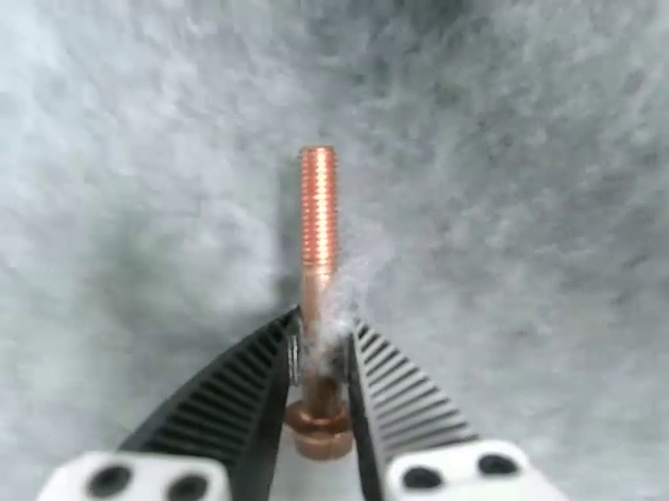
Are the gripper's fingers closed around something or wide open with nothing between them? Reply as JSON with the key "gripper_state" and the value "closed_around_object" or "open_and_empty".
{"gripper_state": "closed_around_object"}
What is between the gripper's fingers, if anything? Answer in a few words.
A copper-coloured bolt
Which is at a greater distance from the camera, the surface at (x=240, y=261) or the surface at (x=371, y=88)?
surface at (x=240, y=261)
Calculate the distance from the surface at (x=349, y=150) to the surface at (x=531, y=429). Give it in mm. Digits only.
92
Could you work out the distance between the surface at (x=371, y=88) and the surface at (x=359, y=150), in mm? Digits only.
16
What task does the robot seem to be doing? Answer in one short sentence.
It seems to be picking up or handling a copper-coloured bolt.
